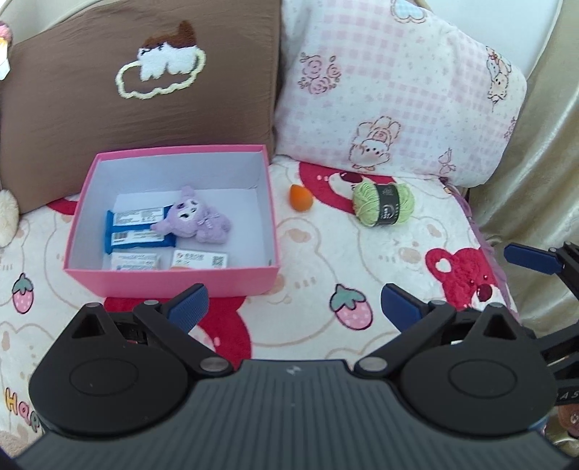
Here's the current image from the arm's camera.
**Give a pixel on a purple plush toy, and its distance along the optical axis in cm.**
(197, 220), 39.8 cm

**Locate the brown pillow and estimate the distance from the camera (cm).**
(138, 90), 34.1 cm

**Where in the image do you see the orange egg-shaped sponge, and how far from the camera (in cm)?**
(300, 196), 47.4 cm

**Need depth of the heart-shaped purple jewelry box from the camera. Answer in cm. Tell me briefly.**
I don't see the heart-shaped purple jewelry box anywhere in the frame.

